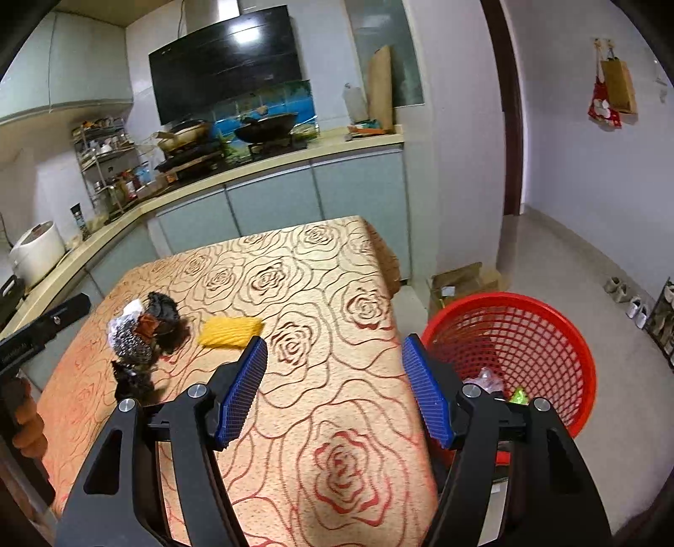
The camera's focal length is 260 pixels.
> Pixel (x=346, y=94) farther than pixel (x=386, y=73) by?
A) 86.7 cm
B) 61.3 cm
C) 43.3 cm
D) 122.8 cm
C)
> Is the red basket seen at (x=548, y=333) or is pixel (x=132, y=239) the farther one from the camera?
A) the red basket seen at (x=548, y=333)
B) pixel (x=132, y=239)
B)
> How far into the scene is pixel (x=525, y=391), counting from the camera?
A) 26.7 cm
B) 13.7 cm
A)
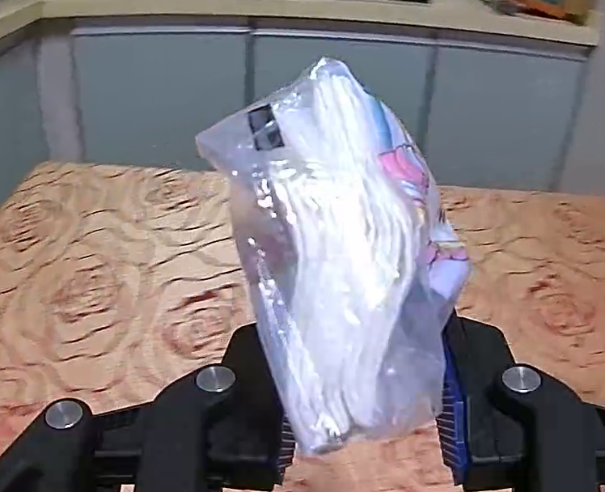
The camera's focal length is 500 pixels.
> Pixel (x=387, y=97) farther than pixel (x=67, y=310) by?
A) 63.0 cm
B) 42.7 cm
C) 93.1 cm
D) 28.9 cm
A)
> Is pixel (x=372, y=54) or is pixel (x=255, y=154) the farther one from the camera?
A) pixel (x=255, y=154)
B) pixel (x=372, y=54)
B)
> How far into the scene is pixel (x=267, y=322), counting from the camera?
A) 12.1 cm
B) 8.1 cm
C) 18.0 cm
B)
